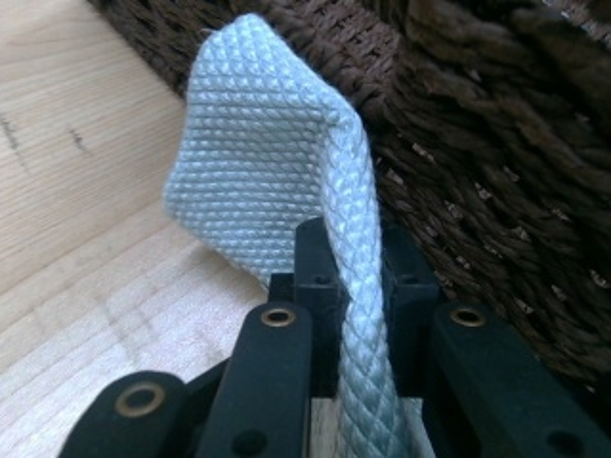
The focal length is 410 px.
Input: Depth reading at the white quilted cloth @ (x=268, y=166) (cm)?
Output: 10.4 cm
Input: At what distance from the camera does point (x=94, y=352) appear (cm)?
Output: 13.0 cm
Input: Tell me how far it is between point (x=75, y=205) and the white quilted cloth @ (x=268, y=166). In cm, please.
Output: 8.8 cm
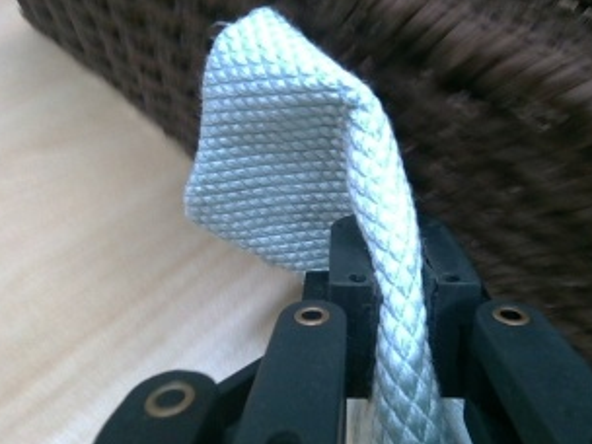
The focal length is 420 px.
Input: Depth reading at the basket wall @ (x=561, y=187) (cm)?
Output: 9.4 cm
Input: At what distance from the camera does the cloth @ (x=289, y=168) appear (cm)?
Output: 11.1 cm
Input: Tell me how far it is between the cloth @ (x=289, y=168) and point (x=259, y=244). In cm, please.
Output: 3.2 cm
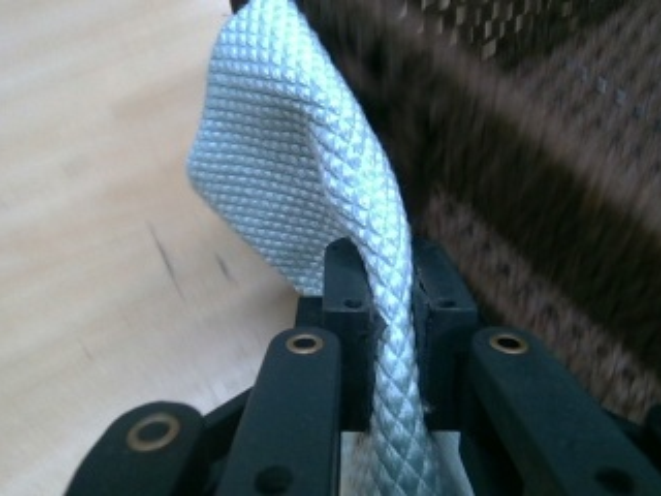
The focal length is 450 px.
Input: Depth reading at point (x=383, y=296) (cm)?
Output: 8.4 cm
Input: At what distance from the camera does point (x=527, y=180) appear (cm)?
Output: 10.1 cm
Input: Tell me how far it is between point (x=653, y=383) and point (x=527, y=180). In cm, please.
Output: 5.9 cm
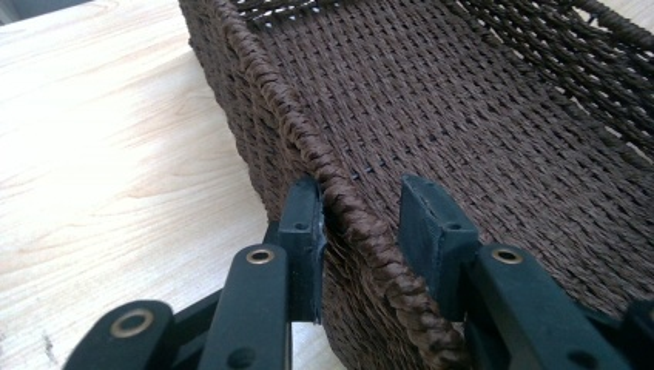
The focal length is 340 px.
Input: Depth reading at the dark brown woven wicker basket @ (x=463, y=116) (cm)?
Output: 24.9 cm
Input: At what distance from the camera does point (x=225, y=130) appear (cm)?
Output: 24.7 cm
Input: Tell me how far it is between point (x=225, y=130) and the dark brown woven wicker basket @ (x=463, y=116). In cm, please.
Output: 17.7 cm
